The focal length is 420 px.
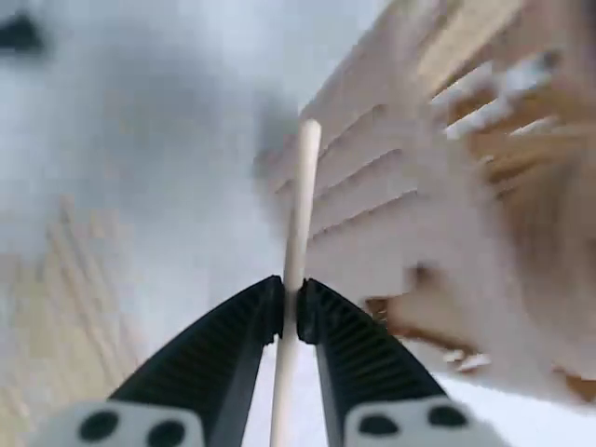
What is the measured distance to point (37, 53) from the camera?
0.745ft

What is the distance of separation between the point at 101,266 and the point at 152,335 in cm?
4.6

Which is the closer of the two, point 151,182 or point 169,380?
point 169,380

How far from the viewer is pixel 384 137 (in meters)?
0.15

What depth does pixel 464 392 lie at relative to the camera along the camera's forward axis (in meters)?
0.30

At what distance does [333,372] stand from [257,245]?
6.81 inches

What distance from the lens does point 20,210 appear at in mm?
216

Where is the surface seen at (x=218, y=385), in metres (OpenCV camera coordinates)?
(-0.018, 0.033, 0.086)

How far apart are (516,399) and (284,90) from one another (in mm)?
280

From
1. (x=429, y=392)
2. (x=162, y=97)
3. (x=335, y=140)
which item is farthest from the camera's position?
(x=162, y=97)

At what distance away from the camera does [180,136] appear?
0.25m

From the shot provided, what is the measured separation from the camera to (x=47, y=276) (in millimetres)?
218

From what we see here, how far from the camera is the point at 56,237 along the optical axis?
22.1 centimetres

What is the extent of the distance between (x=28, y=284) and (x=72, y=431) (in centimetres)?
17.6

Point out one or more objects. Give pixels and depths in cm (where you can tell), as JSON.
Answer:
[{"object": "white table", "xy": [141, 122], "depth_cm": 24.2}, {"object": "basket", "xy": [391, 186]}]

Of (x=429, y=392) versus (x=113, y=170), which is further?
(x=113, y=170)

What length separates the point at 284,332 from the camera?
0.14 meters

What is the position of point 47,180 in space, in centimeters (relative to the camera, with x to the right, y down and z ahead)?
(-13.6, -2.3, 22.2)
